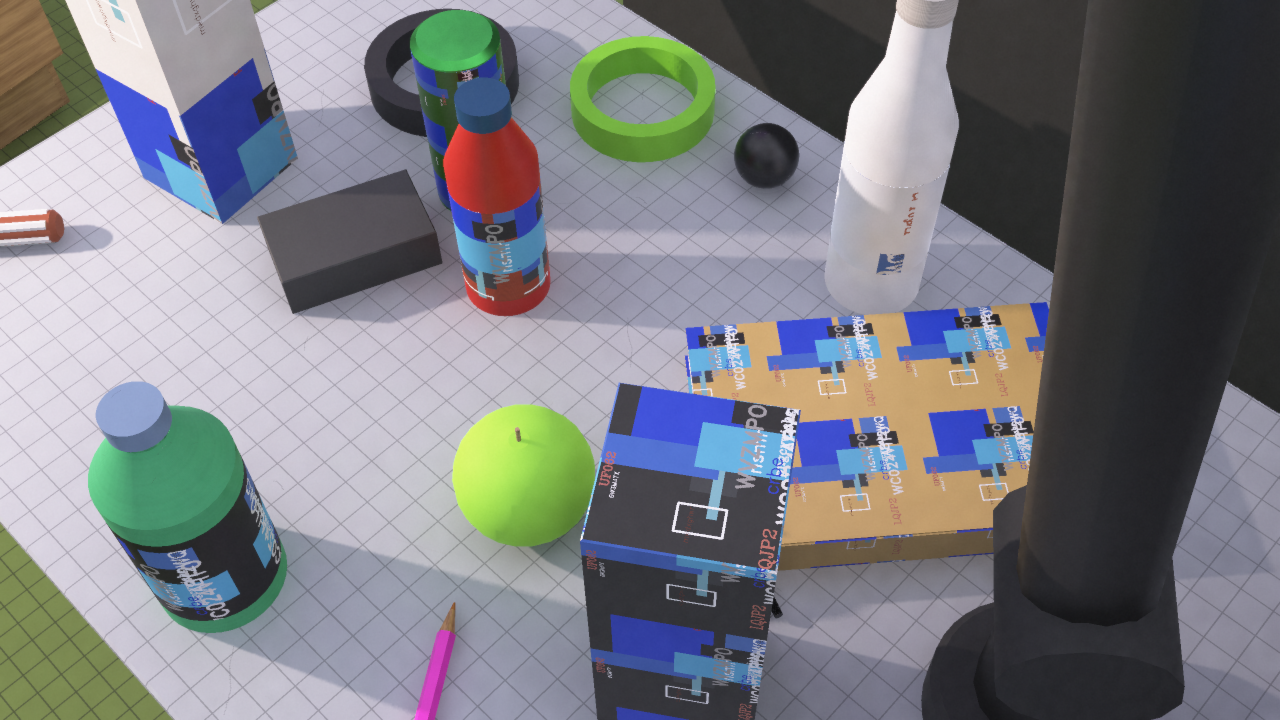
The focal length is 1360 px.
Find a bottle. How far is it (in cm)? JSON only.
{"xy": [496, 202], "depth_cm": 76.2}
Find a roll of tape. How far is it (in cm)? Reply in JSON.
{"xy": [642, 136], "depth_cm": 90.3}
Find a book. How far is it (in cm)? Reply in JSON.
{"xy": [889, 423], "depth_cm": 76.2}
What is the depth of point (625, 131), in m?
0.906
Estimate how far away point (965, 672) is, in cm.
66.9
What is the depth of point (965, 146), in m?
1.153
